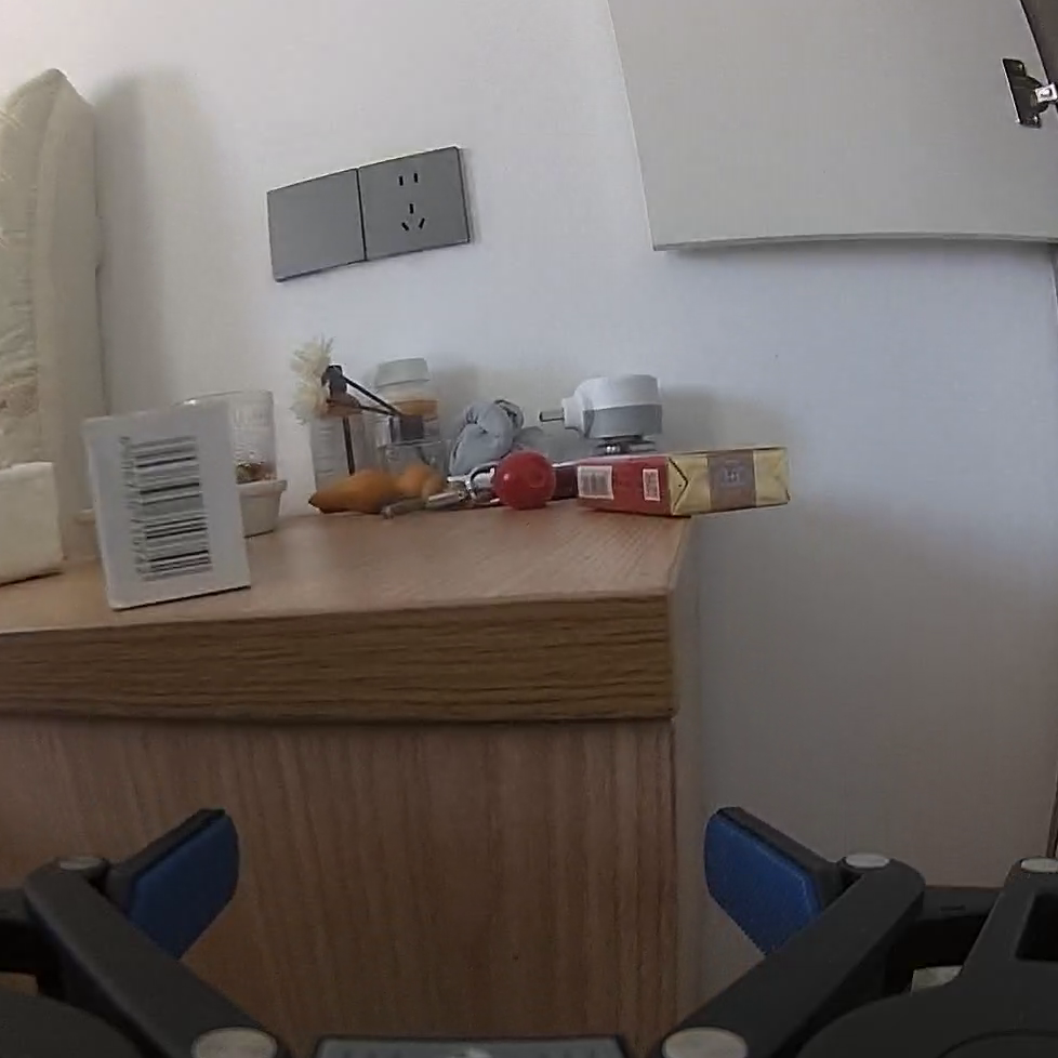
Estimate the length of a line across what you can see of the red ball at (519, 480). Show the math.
Real size ≈ 3.2 cm
Endpoints: (491, 480), (557, 480)
Apparent size = 557 - 491 = 66 px
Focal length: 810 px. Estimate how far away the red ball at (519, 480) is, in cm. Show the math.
Distance from the camera = focal length * real size / apparent size = 810 * 3.2 / 66 = 39.3 cm
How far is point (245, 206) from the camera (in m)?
0.619
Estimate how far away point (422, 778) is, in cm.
17.5
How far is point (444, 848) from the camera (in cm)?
17.8
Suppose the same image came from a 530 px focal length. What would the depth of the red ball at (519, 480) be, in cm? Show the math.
Distance from the camera = focal length * real size / apparent size = 530 * 3.2 / 66 = 25.7 cm
